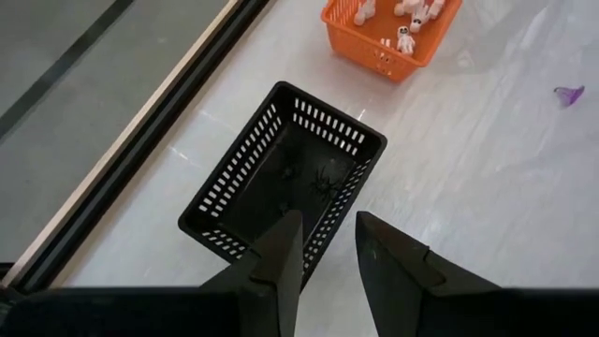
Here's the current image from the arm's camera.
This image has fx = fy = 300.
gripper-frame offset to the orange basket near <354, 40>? In the end effector's own frame, reaching the orange basket near <354, 40> takes a move of 4.0 cm right, 7.5 cm up and 22.8 cm forward.
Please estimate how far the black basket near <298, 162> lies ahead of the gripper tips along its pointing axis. To be level with the black basket near <298, 162>, the gripper must still advance 19.4 cm.
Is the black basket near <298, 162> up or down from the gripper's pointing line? For pointing at the black basket near <298, 162>, the required vertical shift in the tool frame is down.
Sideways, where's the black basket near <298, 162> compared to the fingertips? Measured sideways from the fingers, the position of the black basket near <298, 162> is 1.5 cm left.
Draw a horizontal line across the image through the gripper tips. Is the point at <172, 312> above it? No.
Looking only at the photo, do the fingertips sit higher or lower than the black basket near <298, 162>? The fingertips are lower in the photo.
